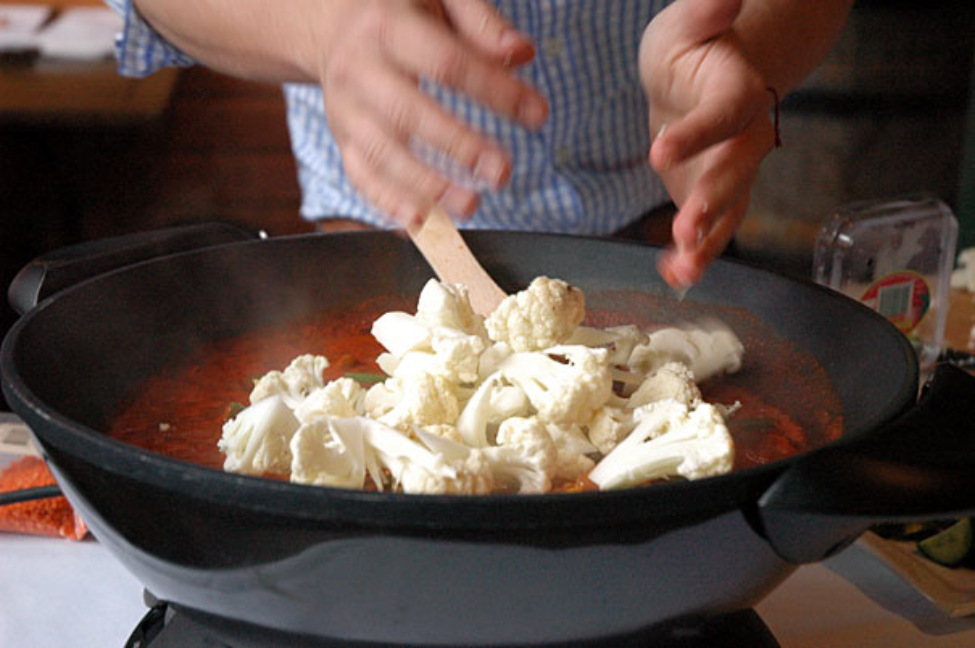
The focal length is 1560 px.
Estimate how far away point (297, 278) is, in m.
0.91
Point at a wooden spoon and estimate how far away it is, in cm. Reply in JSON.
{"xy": [455, 260], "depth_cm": 88.4}
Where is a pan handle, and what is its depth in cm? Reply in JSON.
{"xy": [110, 258], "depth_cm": 88.4}
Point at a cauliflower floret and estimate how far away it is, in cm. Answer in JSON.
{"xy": [667, 447], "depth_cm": 70.0}
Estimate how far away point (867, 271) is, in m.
1.14
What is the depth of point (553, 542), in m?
0.61
